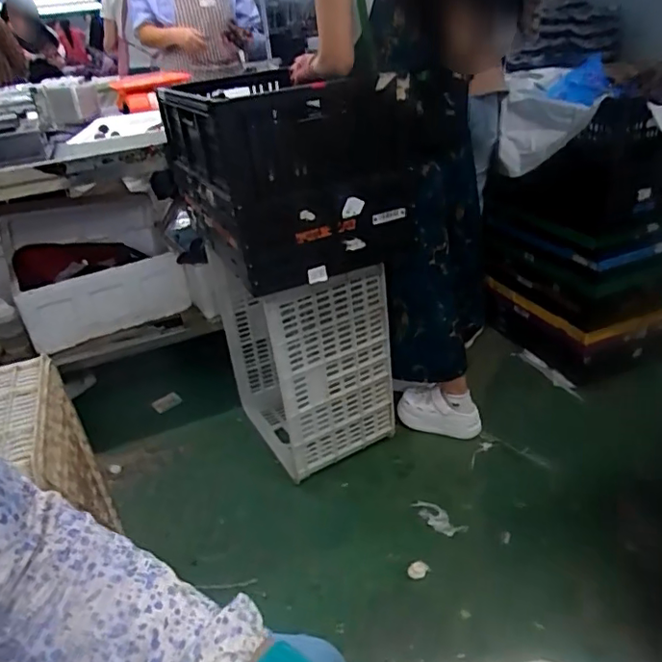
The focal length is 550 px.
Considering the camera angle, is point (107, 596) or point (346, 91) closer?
point (107, 596)

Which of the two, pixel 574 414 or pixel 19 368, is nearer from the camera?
pixel 19 368

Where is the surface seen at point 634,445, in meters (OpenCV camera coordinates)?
(1.040, 0.390, 1.890)

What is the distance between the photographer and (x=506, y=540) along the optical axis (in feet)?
4.475

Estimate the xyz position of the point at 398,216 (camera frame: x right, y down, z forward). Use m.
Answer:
(0.159, -0.270, 1.295)

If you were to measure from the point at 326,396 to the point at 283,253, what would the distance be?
45.5 centimetres

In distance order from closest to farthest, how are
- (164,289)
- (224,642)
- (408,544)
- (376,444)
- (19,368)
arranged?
(224,642) → (19,368) → (408,544) → (376,444) → (164,289)

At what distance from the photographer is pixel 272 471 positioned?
1.656 m

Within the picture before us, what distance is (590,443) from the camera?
1957 mm

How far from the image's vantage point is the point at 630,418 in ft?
6.256

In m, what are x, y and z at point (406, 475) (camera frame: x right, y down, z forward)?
(0.215, 0.412, 1.572)

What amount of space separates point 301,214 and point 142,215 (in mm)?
1613

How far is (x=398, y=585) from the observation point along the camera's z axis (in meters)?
1.291

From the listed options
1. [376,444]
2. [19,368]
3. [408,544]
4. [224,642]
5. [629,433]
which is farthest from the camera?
[629,433]

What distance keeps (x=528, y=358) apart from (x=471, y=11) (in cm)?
118.9

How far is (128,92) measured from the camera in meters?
2.498

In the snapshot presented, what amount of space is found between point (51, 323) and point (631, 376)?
2083 mm

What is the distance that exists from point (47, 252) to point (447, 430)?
5.318ft

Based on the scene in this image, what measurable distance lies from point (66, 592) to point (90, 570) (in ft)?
0.057

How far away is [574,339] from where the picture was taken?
1970 millimetres

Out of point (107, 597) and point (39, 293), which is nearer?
point (107, 597)

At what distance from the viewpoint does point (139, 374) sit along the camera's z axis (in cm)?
224.5

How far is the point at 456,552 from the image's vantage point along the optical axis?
1353 mm
